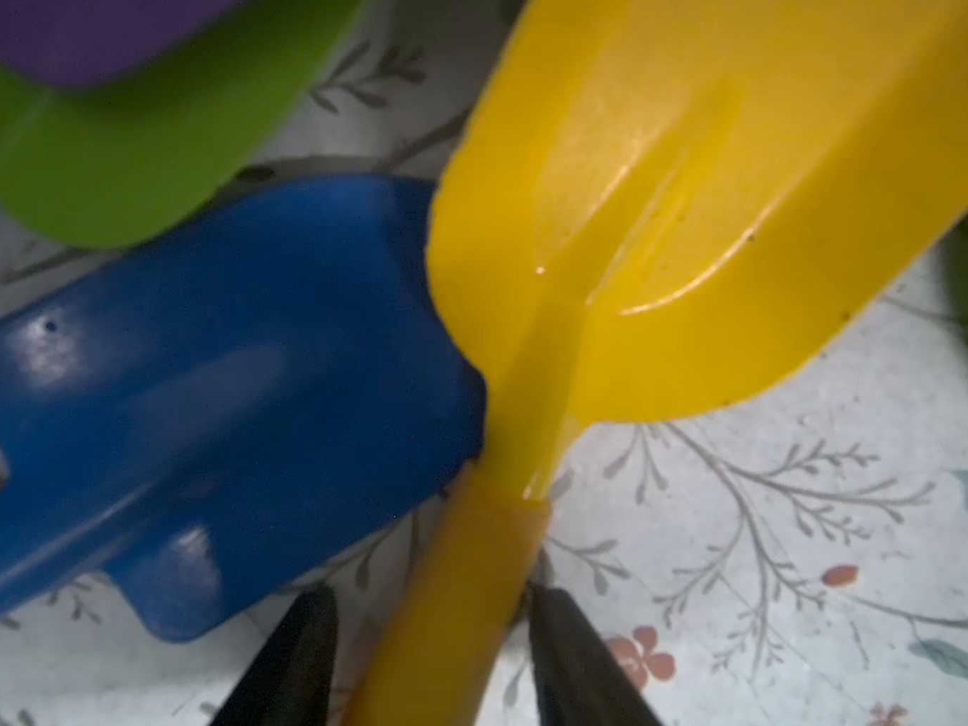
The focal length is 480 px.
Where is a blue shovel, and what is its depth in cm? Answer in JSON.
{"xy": [226, 377], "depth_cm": 7.7}
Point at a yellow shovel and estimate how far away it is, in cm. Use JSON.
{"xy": [670, 176], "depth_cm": 6.6}
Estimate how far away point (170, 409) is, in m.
0.076
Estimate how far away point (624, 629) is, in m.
0.099
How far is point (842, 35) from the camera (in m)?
0.062
